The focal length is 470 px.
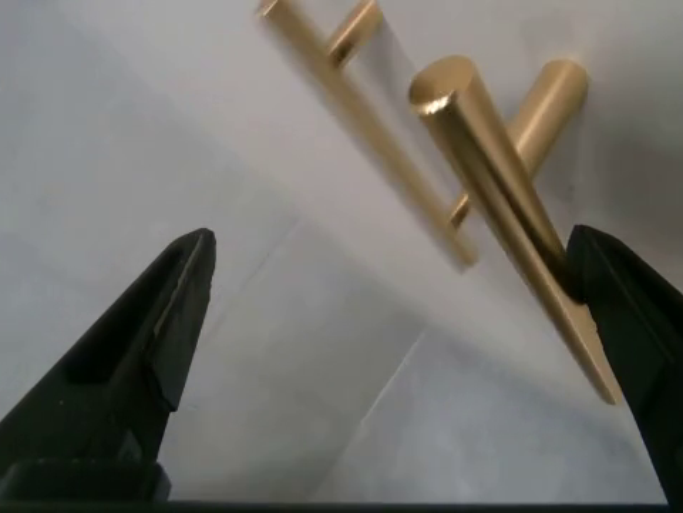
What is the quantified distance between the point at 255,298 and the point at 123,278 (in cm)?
16.8

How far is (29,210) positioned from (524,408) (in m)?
0.70

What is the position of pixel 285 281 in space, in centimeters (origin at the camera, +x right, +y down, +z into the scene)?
(-7.6, 3.4, 63.9)

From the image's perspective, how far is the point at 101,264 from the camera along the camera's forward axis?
0.50 meters

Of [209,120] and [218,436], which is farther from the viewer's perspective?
[218,436]

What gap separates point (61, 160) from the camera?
44.1 cm

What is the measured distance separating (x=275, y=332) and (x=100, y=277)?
247 millimetres

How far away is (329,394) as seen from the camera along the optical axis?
77.2 cm

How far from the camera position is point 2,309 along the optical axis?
47.0 centimetres

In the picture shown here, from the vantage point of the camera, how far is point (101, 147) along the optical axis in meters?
0.45

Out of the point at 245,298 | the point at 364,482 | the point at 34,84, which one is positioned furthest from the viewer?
the point at 364,482

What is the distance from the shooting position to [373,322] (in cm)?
76.3

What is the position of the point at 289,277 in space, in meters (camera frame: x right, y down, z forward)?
(-0.071, 0.028, 0.641)

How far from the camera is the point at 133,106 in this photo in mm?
452

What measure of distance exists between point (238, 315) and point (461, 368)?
416 millimetres

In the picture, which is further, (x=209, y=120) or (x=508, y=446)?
(x=508, y=446)

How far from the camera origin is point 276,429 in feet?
2.43

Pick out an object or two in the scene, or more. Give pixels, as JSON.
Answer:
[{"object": "gold handle", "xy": [503, 185]}]
